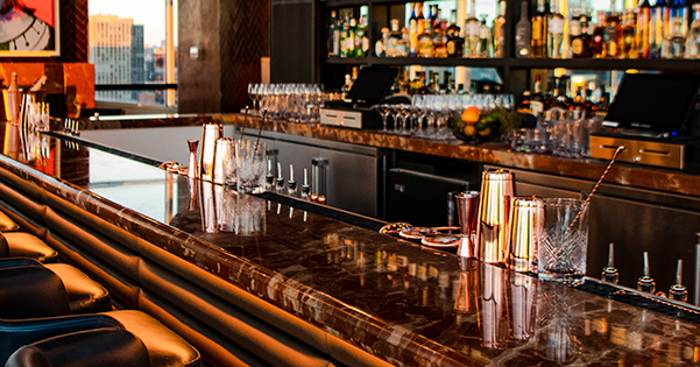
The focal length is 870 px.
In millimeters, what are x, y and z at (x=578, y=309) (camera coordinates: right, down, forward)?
(449, 246, 1721)

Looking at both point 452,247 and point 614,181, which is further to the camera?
point 614,181

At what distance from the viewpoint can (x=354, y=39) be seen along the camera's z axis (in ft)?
22.6

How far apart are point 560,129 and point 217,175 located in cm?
196

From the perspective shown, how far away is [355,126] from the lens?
18.5ft

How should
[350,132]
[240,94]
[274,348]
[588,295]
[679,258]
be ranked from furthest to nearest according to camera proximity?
[240,94] > [350,132] > [679,258] > [274,348] > [588,295]

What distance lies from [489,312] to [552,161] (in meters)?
2.65

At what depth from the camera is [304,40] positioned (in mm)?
7337

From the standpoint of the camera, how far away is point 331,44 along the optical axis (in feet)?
23.8

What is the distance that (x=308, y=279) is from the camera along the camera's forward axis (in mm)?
1913

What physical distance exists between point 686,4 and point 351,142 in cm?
222

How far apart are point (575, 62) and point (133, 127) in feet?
11.8

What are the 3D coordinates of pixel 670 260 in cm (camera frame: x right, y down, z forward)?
(136, 32, 370)

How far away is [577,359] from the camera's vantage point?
4.66 ft

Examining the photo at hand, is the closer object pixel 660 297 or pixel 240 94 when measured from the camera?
pixel 660 297

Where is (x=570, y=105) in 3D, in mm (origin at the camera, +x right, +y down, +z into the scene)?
(1317, -468, 5150)

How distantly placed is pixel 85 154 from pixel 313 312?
309 centimetres

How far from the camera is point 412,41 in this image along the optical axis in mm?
6223

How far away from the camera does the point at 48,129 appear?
6049 millimetres

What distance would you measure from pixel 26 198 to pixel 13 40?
8015 millimetres

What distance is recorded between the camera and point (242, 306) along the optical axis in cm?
238

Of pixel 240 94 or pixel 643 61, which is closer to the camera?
pixel 643 61

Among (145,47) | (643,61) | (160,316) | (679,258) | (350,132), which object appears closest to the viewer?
(160,316)
